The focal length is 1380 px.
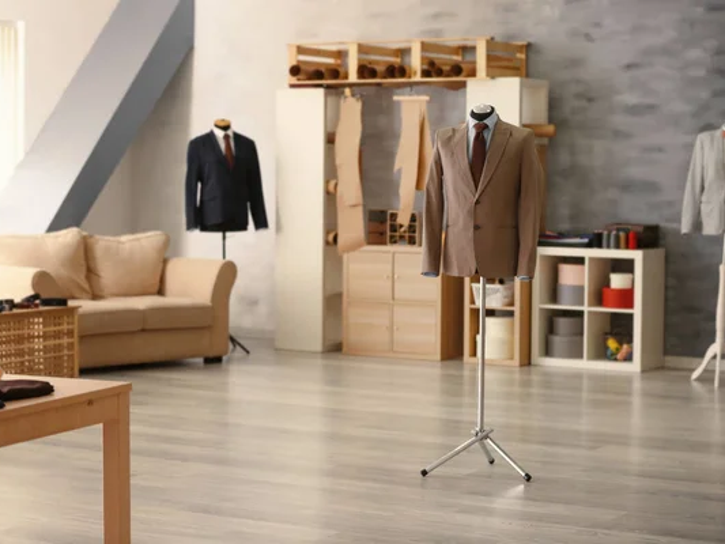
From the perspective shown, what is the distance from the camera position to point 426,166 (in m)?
9.51

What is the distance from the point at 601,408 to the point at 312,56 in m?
4.00

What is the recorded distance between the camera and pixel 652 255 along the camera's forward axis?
8.98m

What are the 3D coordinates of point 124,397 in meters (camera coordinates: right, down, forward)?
(-0.75, 0.40, 4.35)

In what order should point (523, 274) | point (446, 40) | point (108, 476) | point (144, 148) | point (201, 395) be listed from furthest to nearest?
1. point (144, 148)
2. point (446, 40)
3. point (201, 395)
4. point (523, 274)
5. point (108, 476)

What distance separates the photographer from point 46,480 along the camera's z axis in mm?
5593

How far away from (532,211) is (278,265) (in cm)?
467

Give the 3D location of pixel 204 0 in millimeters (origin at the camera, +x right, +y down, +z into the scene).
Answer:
(-1257, -2163, 10964)

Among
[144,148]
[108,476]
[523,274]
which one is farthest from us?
[144,148]

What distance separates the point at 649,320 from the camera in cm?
900

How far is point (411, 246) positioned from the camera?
378 inches

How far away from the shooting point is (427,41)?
9475 mm

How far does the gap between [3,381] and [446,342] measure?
573cm

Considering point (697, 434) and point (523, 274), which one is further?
point (697, 434)

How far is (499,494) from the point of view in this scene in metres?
5.37

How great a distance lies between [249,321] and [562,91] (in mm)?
3132

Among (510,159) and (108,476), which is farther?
(510,159)

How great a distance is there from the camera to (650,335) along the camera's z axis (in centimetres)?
903

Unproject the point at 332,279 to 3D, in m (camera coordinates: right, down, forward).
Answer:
(-0.22, 0.05, 10.06)

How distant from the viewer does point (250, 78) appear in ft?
35.3

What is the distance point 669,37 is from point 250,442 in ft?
14.4

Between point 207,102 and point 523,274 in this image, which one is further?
point 207,102

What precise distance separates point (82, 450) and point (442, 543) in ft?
7.31
